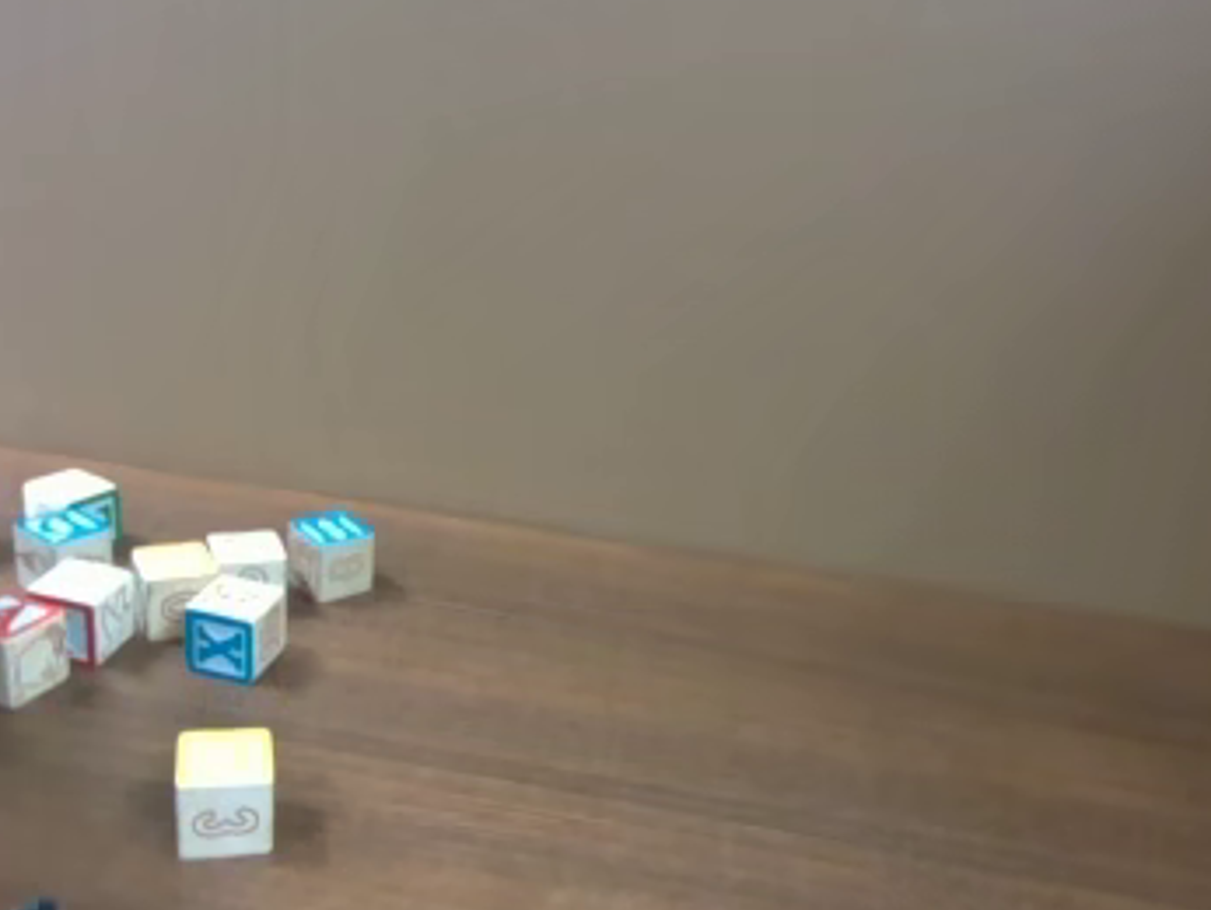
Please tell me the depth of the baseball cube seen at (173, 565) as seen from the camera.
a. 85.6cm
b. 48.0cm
b. 48.0cm
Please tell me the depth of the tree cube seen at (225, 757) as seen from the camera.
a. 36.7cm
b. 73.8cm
a. 36.7cm
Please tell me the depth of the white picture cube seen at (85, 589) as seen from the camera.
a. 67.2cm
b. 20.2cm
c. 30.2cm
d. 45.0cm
d. 45.0cm
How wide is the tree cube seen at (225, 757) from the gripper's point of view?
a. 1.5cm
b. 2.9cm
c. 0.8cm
b. 2.9cm
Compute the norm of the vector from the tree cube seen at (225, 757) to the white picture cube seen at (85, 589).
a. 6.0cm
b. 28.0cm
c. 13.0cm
c. 13.0cm
